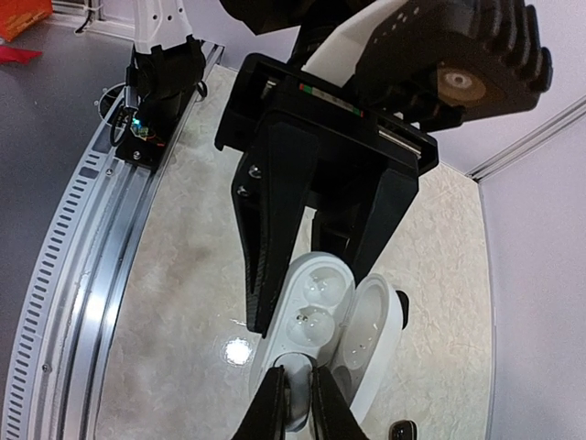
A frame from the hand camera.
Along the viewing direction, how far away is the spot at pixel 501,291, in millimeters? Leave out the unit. 614
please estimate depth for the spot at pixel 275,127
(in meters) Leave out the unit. 0.108
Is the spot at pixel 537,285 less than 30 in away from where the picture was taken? yes
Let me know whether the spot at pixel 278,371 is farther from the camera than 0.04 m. yes
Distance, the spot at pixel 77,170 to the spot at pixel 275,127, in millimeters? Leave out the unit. 397
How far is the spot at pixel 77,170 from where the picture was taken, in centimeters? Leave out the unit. 36.5
